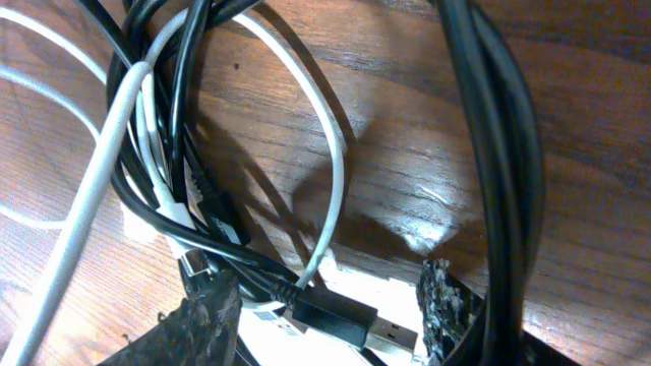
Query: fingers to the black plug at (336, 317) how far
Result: Roughly 7 mm
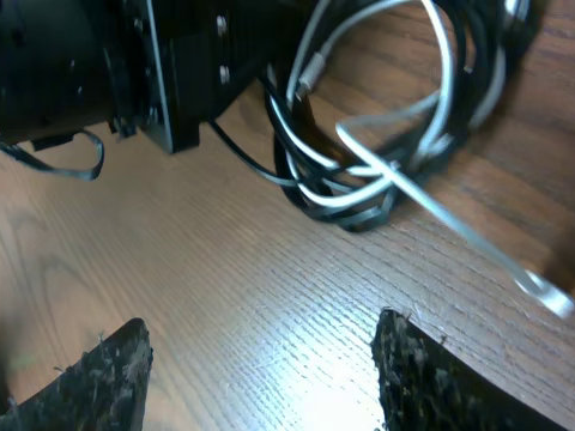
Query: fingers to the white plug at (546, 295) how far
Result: Roughly 116 mm
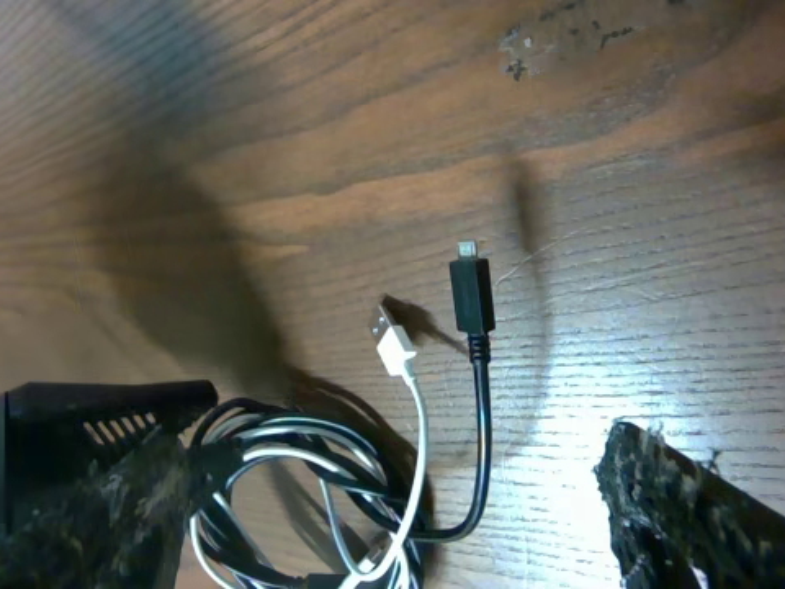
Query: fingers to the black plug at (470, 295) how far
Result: Roughly 66 mm
